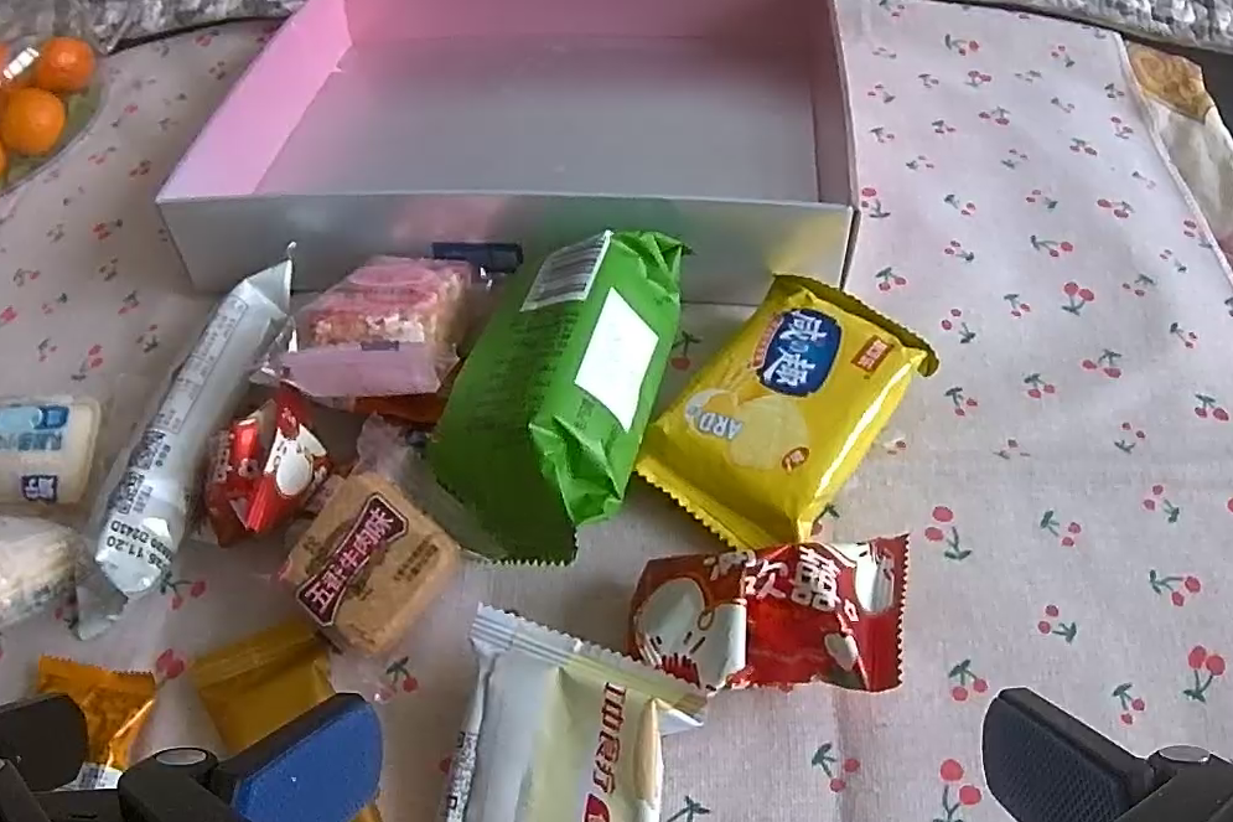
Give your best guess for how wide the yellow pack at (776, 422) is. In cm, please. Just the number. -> 5.2
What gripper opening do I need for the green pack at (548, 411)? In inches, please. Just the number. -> 2.0
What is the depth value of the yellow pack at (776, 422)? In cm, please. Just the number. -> 25.7
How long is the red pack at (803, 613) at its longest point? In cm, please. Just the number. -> 6.7
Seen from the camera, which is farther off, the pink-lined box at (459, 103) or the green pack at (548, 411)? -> pink-lined box
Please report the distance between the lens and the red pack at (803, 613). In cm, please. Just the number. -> 21.8
